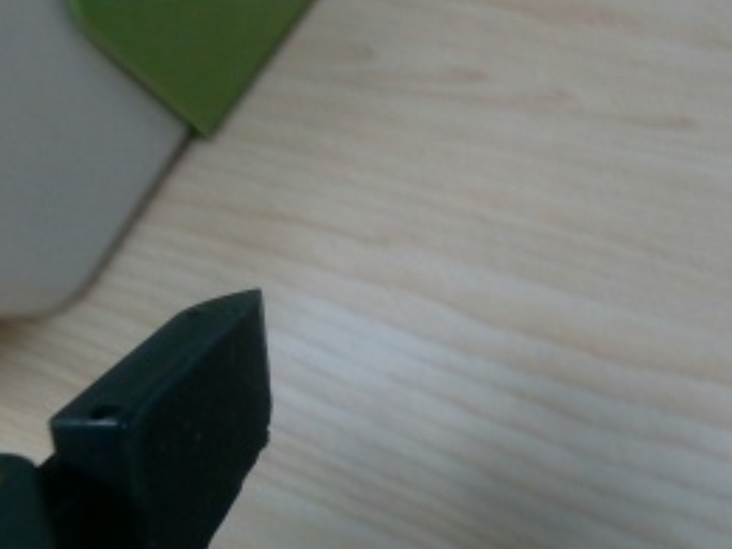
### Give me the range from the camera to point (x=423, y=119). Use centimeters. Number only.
23.9

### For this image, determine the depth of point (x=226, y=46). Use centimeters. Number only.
23.7

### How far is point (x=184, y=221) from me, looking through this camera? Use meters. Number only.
0.219

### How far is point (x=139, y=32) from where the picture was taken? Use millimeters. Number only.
196

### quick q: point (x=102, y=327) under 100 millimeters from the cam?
nope

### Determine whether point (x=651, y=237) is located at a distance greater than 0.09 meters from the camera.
yep

